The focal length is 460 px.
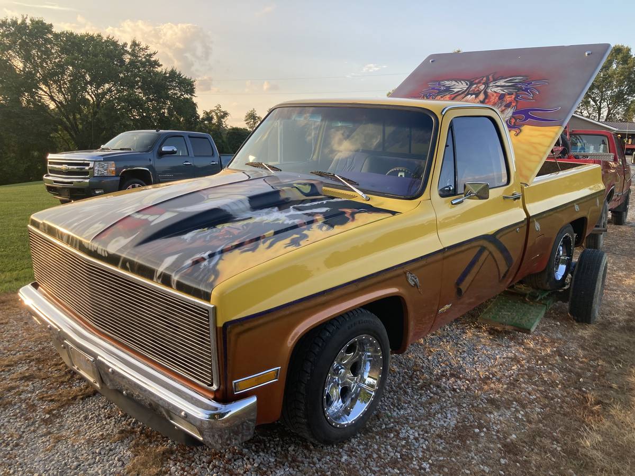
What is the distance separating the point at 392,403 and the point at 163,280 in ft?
6.32

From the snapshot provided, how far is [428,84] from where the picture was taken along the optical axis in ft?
19.1

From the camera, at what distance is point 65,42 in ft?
120

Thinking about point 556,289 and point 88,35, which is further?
point 88,35

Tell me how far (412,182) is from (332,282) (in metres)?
1.12

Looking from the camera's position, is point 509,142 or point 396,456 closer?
point 396,456

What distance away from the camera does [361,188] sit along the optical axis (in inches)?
125

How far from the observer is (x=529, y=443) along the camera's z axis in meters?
2.87

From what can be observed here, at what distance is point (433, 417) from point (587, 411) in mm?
1129

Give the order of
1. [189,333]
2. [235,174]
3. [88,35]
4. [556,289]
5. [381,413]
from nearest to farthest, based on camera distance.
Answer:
1. [189,333]
2. [381,413]
3. [235,174]
4. [556,289]
5. [88,35]

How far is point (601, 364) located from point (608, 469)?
1.52 meters

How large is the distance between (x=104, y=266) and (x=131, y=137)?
9.65 meters

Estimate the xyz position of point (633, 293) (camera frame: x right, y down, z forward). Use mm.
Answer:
(4019, 711, 5812)

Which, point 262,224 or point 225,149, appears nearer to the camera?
point 262,224

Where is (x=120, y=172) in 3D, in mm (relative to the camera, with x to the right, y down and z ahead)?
(-4183, -1387, 9688)

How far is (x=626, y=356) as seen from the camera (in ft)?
13.4

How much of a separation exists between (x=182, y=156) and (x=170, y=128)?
3045cm

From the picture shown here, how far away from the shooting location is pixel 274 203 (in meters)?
2.86

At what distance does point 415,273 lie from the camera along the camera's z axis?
280cm

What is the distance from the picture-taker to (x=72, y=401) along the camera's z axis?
306 cm

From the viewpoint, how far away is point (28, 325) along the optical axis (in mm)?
4215

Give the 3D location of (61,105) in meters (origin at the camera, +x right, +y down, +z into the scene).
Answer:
(-21.01, -10.86, 37.41)

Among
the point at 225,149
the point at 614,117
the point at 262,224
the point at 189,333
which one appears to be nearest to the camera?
the point at 189,333
